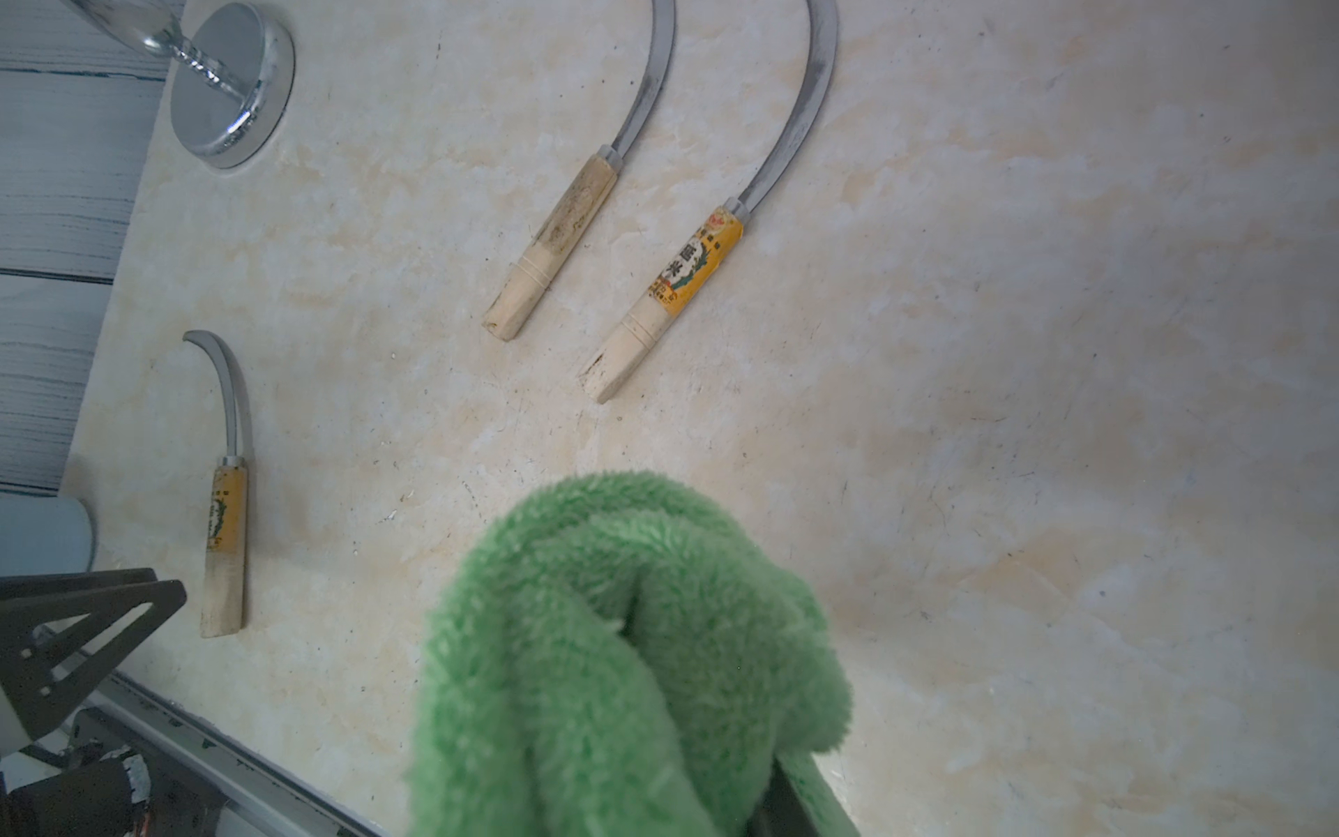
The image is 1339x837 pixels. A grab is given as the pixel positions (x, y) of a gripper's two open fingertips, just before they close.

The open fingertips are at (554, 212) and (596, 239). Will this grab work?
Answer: Yes

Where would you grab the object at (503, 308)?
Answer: [[525, 233], [590, 277]]

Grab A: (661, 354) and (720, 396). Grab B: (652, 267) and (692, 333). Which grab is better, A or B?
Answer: B

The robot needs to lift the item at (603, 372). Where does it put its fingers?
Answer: [[644, 281], [695, 325]]

